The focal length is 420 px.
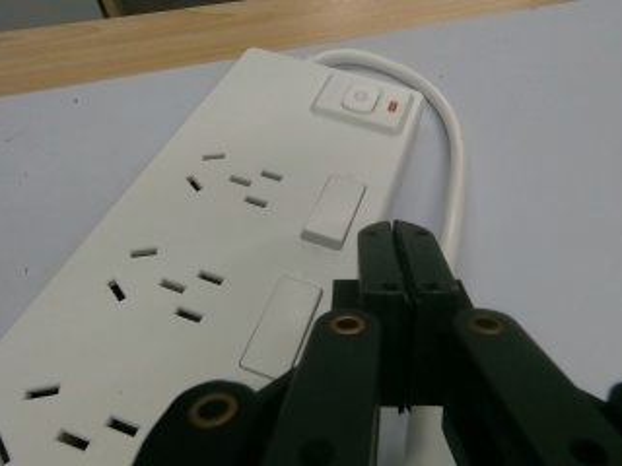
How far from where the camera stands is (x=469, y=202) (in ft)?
0.588

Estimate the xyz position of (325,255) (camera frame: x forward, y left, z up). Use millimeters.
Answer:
(135, -5, -7)

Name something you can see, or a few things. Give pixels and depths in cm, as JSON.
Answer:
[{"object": "white power strip", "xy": [189, 272], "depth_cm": 13.2}]

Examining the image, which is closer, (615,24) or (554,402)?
(554,402)

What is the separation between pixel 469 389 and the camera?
0.065 m

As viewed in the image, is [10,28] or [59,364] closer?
[59,364]

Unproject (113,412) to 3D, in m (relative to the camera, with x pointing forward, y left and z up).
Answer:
(0.110, 0.049, -0.045)

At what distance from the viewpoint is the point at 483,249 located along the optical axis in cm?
16.6

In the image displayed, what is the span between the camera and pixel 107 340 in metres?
0.120

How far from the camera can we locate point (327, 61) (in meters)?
0.222

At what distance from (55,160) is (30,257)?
49mm

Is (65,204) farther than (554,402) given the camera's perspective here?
Yes

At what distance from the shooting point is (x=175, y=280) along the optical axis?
0.427 feet

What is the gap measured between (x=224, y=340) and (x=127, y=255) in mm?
43

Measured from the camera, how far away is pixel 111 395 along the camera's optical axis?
0.112 meters

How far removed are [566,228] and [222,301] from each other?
0.474 feet

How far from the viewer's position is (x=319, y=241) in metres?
0.137

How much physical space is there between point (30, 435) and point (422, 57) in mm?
239
